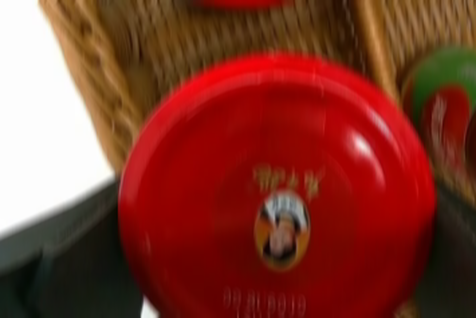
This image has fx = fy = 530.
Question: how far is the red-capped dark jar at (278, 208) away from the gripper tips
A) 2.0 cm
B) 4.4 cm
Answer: B

